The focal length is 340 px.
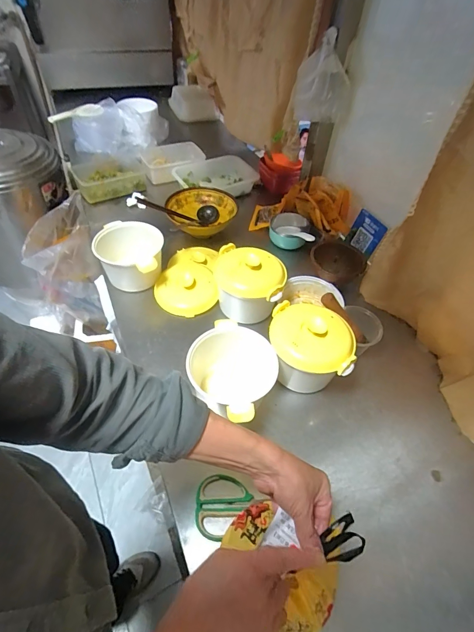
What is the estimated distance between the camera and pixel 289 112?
996 mm

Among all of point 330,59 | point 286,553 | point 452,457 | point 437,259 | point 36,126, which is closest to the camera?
point 286,553

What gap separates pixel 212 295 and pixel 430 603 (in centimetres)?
70.3

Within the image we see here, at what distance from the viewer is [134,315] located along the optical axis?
2.931 ft

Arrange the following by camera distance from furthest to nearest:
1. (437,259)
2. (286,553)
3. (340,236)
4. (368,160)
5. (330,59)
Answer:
(368,160), (340,236), (330,59), (437,259), (286,553)

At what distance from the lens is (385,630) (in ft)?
1.671

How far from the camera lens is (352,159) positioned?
1.274m

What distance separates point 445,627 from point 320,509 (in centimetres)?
30.6

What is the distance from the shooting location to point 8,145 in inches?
53.84

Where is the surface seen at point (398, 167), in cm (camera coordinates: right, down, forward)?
(60.7, -56.1, 127.8)

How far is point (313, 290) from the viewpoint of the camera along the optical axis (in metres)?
0.936

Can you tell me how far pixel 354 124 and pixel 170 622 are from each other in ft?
4.134

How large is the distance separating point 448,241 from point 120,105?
4.973 ft

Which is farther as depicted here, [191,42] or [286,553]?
[191,42]

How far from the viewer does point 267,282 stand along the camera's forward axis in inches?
30.82

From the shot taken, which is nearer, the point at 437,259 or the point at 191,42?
the point at 437,259

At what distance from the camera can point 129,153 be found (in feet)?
4.714

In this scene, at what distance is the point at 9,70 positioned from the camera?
6.957 ft

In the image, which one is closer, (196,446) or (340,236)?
(196,446)

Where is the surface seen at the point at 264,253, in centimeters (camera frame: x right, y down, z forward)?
(6.9, -15.5, 85.4)

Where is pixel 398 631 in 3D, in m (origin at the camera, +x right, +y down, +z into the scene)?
(0.236, 0.462, 0.508)

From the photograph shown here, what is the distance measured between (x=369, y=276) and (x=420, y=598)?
669mm

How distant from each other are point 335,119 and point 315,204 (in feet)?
0.910
